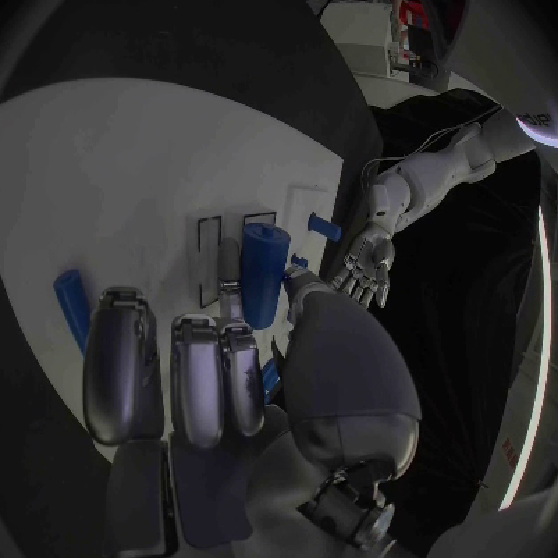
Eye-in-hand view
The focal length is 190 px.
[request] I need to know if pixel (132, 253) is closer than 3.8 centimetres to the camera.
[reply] no
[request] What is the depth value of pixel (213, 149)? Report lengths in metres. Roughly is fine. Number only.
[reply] 0.11
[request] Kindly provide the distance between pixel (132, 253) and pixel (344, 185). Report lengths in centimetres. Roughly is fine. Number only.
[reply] 36
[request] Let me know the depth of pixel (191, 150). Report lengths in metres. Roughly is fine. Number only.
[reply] 0.10
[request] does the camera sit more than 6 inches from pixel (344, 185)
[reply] yes
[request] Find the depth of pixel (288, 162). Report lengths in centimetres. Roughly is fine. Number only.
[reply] 18
